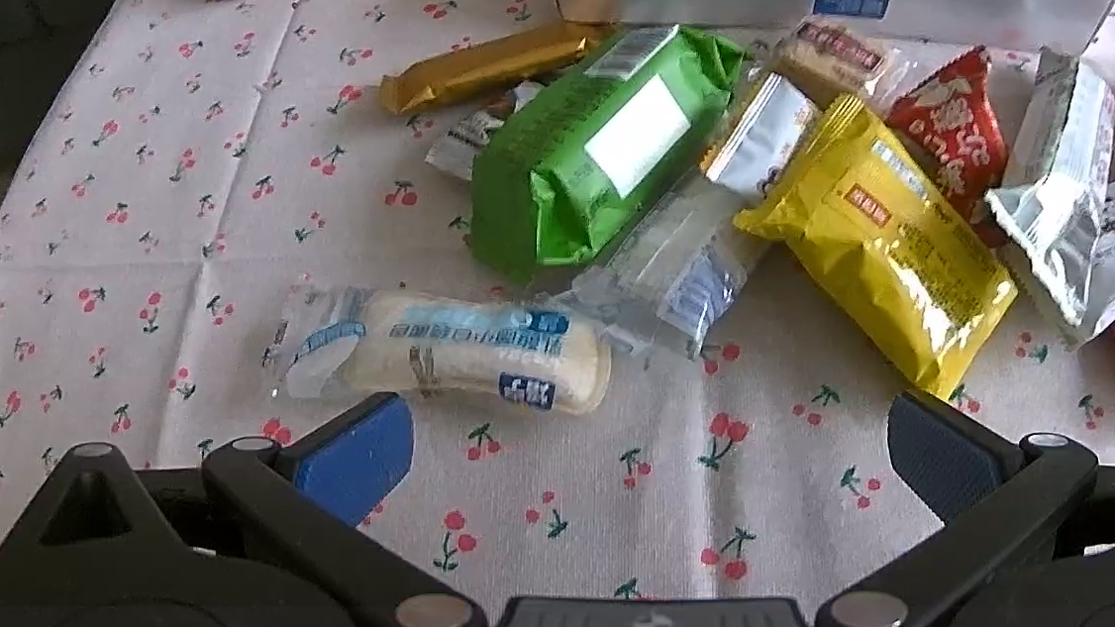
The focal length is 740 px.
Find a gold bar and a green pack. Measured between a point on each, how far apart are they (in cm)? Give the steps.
Gold bar: pixel (488, 68), depth: about 28.9 cm
Green pack: pixel (607, 157), depth: about 22.4 cm
Offset across the image: about 6.7 cm
Depth offset = 28.9 - 22.4 = 6.5 cm
Straight-line distance = sqrt(offset across the image^2 + depth offset^2) = sqrt(6.7^2 + 6.5^2) = 9.3 cm
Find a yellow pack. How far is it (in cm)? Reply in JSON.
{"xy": [894, 237], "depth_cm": 20.4}
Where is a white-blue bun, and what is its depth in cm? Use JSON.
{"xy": [458, 356], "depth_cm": 20.6}
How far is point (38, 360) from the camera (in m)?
0.233
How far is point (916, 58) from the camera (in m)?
0.296
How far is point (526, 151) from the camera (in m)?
0.223
